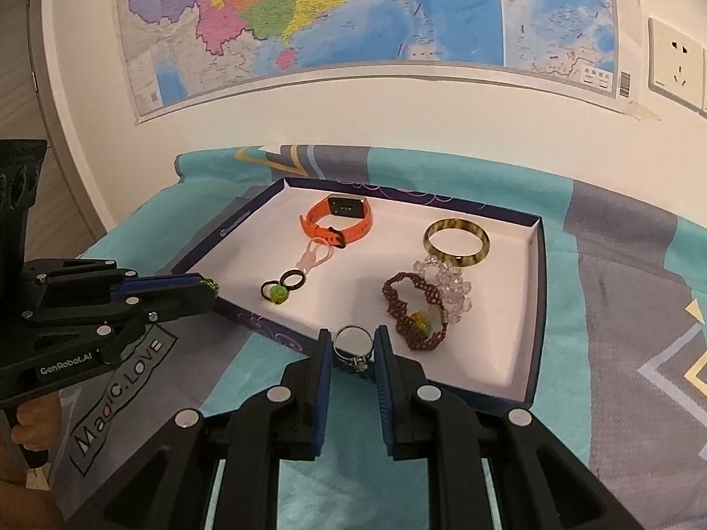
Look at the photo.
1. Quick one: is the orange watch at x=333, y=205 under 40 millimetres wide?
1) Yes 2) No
2
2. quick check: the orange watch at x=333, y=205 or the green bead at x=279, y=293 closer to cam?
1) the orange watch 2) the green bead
2
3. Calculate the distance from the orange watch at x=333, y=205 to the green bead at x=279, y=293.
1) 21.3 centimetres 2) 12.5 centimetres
2
